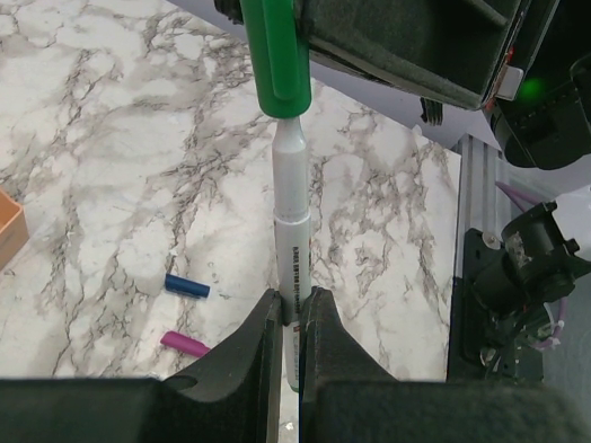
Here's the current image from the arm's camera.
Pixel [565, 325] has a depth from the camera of 0.558 meters.
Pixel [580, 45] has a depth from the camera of 0.215 meters.
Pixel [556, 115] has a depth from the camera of 0.225 meters.
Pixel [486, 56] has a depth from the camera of 0.122 meters.
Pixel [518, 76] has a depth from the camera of 0.138 meters.
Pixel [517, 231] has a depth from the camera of 0.455 meters.
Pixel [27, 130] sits 0.453 meters from the camera.
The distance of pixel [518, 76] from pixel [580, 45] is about 0.112 meters.
